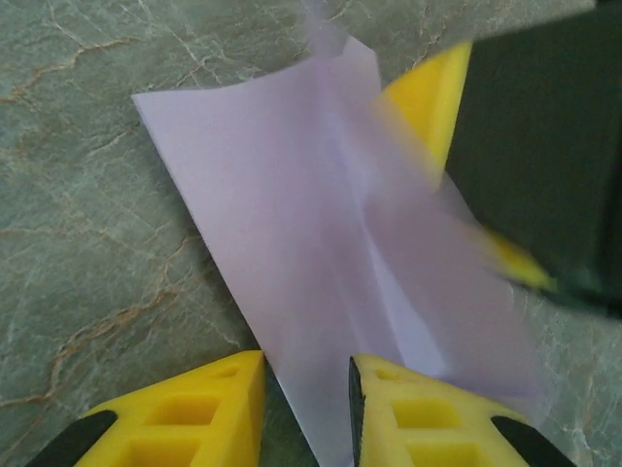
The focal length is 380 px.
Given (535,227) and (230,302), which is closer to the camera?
(535,227)

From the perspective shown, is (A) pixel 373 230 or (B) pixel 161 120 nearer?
(B) pixel 161 120

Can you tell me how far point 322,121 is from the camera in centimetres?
11.6

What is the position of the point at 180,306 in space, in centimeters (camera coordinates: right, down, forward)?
(-3.0, 1.7, 9.0)

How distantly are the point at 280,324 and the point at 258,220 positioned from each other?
0.092ft

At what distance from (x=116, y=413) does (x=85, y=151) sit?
0.057 meters

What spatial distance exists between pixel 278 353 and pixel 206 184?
0.047m

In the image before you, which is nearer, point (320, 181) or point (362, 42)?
point (320, 181)

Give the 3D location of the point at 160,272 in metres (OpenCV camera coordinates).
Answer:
(-0.034, 0.009, 0.090)

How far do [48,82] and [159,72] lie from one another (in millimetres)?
25

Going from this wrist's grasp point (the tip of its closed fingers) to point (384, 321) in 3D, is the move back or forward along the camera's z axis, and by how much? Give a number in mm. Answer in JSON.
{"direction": "forward", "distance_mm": 21}

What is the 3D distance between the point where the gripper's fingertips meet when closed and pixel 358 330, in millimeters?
22

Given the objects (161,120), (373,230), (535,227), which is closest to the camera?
(535,227)

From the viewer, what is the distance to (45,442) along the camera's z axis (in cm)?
7.4

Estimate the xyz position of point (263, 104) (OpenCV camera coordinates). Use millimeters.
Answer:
(-12, -37, 108)

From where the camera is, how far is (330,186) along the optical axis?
0.113 meters

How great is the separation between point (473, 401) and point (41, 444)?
8.3 cm

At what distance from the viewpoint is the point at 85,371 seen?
79 millimetres

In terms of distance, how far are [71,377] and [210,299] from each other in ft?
0.106

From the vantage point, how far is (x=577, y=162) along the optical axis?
7.4 cm

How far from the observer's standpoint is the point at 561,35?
3.06 inches

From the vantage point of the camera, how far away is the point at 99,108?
90 mm

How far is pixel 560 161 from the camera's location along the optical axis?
75 mm

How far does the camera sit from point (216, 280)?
0.095 metres

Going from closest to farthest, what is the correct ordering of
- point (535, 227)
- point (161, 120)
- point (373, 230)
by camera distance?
point (535, 227) < point (161, 120) < point (373, 230)

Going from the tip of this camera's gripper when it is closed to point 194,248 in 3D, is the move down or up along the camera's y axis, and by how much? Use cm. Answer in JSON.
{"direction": "up", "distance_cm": 3.1}

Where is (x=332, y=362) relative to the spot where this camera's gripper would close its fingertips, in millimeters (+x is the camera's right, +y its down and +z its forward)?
(6, 0, 11)
